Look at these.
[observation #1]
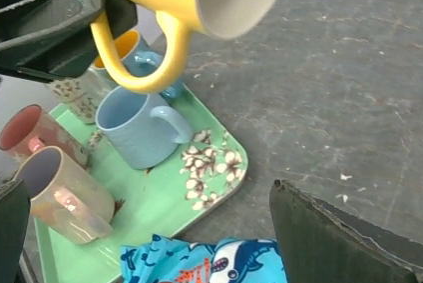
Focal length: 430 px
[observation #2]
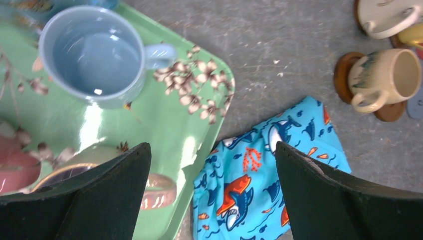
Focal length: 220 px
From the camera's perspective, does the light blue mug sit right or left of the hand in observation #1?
Left

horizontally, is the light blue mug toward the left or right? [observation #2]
Left

